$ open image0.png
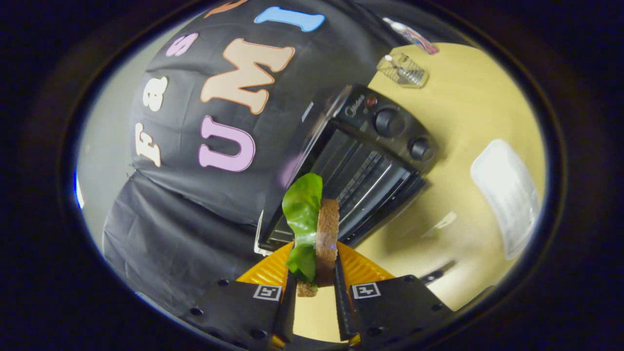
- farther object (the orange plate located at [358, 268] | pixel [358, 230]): Pixel [358, 230].
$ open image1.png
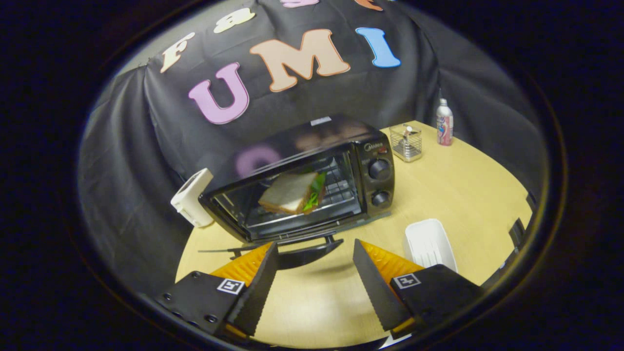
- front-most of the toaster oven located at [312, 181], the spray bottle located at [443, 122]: The toaster oven.
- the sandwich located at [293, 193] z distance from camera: 29.8 centimetres.
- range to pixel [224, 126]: 61.1 centimetres.
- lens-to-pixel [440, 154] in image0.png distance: 21.0 centimetres.
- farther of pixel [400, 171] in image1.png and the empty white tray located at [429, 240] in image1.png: Pixel [400, 171] in image1.png.
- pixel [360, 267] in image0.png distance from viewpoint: 8.8 centimetres.
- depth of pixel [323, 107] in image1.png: 61.9 centimetres.
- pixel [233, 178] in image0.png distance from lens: 75.1 centimetres.
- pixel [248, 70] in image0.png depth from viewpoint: 42.9 centimetres.
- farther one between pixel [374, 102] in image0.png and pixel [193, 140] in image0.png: Pixel [193, 140] in image0.png.
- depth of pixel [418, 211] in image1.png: 29.2 centimetres.
